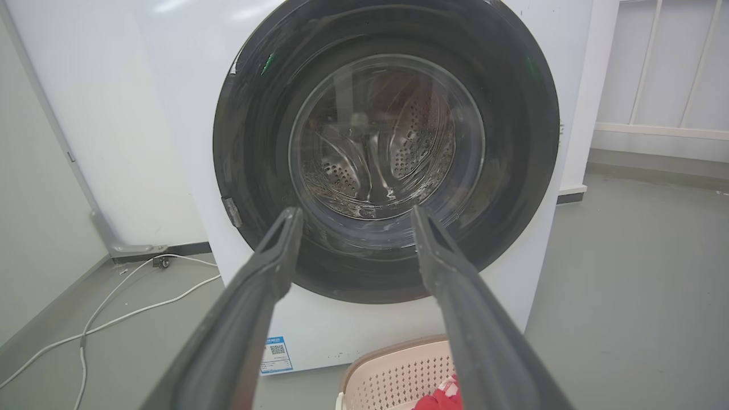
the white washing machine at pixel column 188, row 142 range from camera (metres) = 0.392
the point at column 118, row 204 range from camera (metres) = 1.023
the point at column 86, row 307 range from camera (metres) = 0.912
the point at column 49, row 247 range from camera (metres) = 0.848
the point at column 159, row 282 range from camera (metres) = 1.008
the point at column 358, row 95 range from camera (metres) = 0.416
